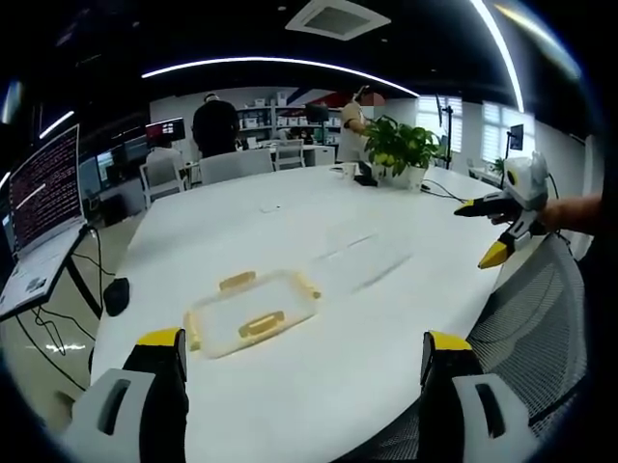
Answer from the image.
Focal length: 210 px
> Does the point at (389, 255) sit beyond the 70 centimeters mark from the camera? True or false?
False
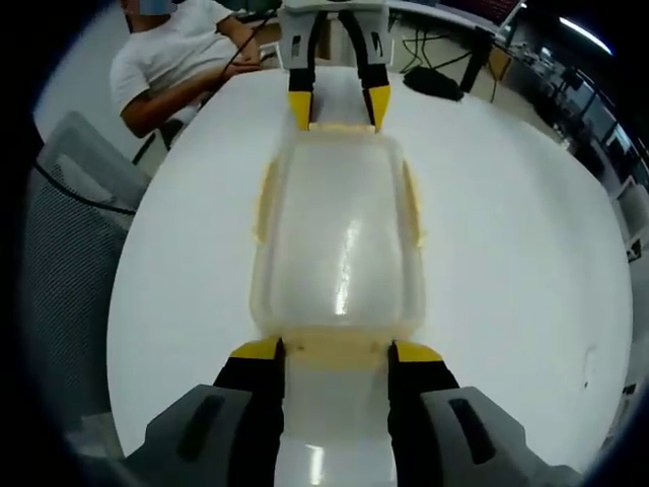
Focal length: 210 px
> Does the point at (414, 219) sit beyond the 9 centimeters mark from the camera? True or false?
True
